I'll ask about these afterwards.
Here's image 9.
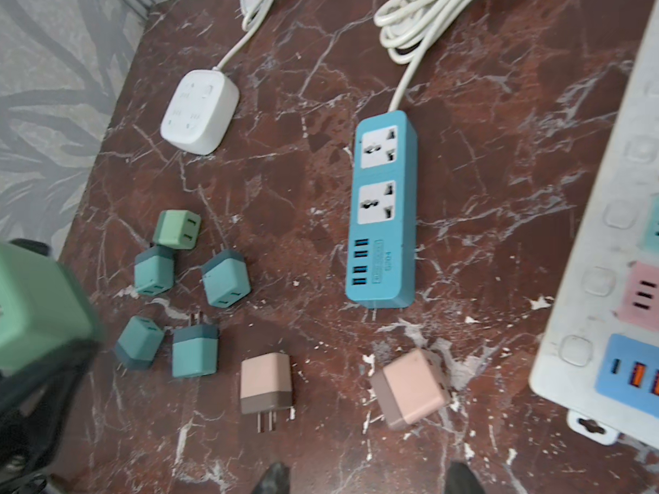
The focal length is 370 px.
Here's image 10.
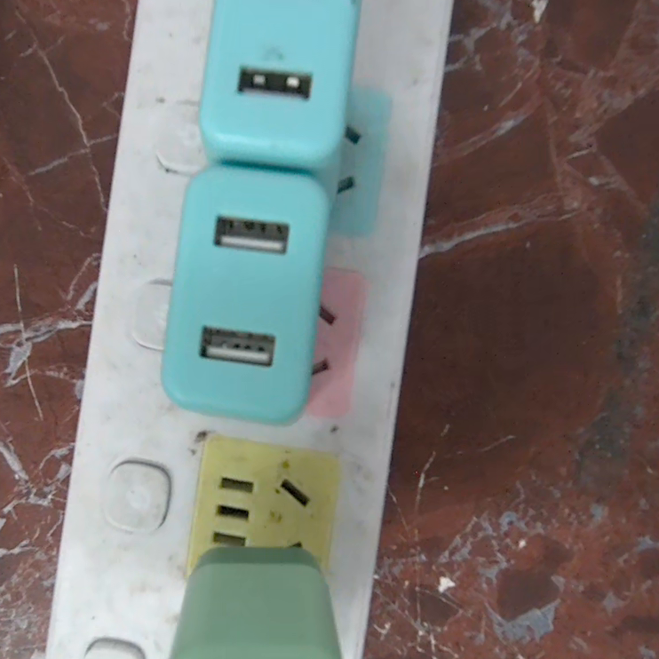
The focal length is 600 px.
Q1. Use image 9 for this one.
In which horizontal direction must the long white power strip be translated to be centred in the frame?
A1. Left.

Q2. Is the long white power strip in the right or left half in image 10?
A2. Left.

